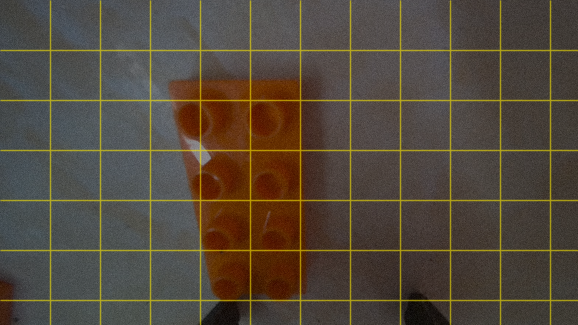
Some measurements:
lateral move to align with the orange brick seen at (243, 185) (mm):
left 23
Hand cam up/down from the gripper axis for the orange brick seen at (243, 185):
up
